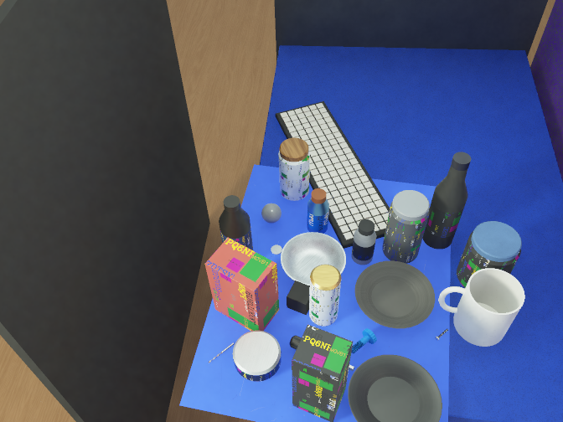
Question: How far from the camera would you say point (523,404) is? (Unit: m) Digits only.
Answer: 0.965

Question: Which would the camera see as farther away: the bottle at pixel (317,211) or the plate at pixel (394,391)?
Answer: bottle

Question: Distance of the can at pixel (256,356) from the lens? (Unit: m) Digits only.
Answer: 0.989

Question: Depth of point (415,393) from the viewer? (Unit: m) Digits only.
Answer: 0.975

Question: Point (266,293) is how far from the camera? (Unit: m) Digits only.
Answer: 0.985

